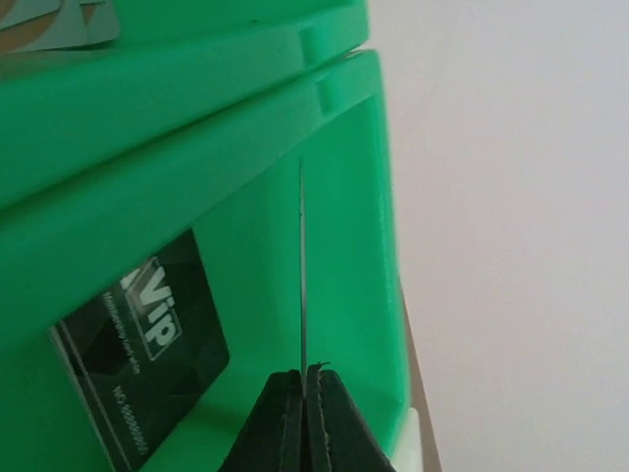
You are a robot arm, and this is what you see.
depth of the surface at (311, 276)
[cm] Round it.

roughly 15 cm

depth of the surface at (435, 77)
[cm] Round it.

roughly 30 cm

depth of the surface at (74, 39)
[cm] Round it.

roughly 13 cm

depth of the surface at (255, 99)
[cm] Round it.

roughly 8 cm

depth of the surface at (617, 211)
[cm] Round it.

roughly 31 cm

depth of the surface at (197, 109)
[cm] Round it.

roughly 7 cm

